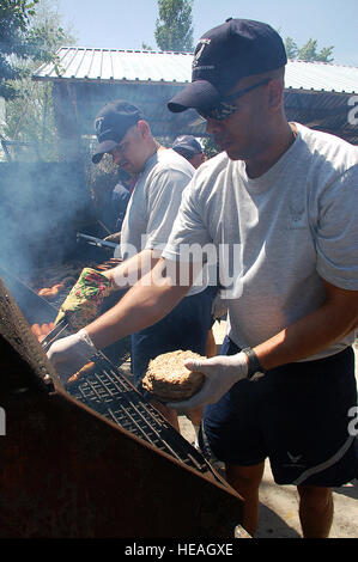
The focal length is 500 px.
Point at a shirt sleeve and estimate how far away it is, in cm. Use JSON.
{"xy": [164, 206], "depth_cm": 156.3}
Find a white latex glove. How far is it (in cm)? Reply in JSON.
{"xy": [214, 378], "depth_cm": 110.8}
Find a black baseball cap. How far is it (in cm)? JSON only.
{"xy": [229, 61], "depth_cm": 101.1}
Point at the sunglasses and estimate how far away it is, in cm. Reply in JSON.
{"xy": [228, 104], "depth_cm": 102.0}
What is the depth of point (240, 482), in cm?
134.4
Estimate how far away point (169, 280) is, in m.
1.275
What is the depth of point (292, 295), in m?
1.102
